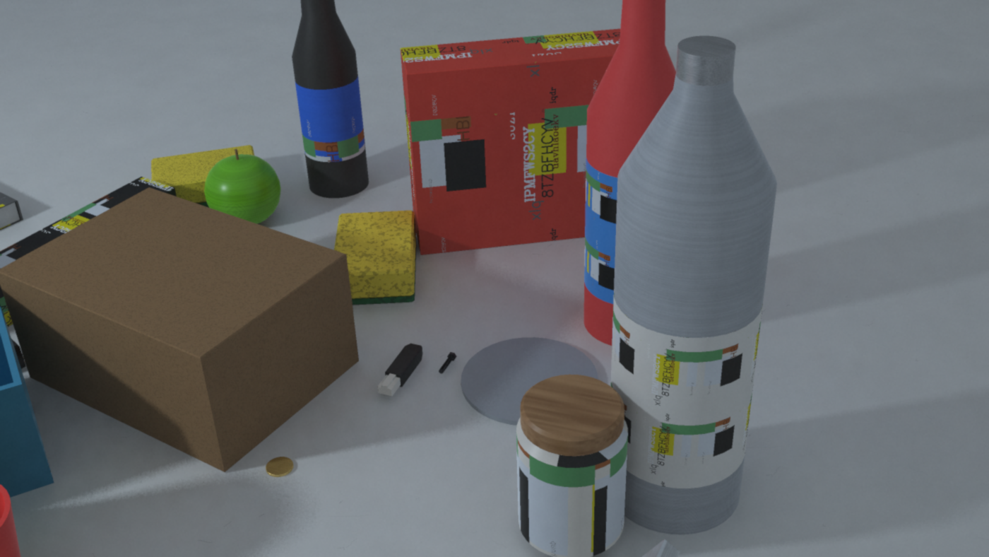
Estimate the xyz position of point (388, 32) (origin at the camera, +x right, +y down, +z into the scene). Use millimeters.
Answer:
(-141, -327, 1494)

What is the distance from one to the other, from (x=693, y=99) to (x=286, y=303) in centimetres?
33.7

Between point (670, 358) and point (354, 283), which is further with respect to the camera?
point (354, 283)

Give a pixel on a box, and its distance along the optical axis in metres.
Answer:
(184, 322), 0.762 metres

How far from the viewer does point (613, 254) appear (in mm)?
846

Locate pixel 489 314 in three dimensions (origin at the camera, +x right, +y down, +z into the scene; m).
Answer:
(-0.004, 0.030, 0.934)

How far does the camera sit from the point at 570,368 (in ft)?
2.830

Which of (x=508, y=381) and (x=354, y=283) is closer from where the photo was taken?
(x=508, y=381)

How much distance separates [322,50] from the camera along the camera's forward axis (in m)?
1.033

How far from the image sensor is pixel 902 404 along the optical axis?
2.694 feet

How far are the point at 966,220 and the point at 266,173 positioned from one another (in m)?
0.648

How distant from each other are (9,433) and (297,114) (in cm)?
61.7

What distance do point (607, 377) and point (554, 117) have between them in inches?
9.45

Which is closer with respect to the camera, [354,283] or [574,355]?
[574,355]

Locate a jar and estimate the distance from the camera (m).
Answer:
[571, 466], 0.657 m

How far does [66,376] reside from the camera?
0.844m

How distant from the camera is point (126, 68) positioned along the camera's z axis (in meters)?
1.415

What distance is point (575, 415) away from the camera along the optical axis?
0.666m

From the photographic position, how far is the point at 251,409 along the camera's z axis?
30.99 inches
